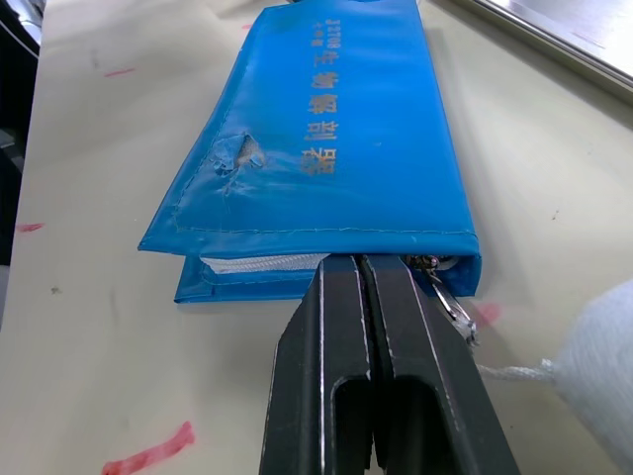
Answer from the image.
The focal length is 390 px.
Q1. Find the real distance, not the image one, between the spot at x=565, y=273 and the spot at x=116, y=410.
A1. approx. 12.0 centimetres

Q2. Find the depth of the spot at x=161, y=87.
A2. approx. 19.6 centimetres

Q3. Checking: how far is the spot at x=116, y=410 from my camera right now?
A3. approx. 9.5 centimetres

